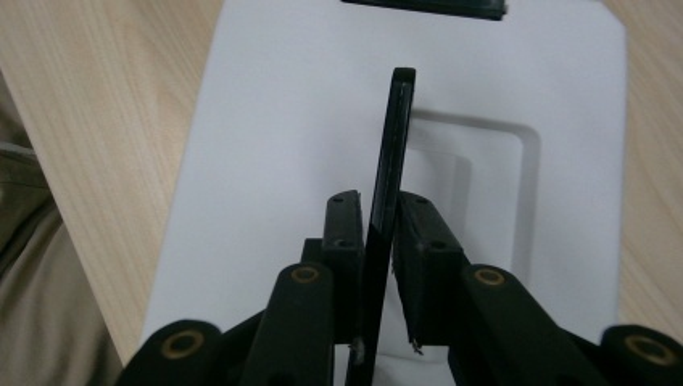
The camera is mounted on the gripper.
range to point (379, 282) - 0.087m.
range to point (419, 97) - 0.172m.
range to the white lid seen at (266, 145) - 0.171m.
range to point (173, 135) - 0.174m.
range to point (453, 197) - 0.164m.
